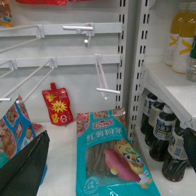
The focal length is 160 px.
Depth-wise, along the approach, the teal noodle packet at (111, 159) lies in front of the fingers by 0.236 meters.
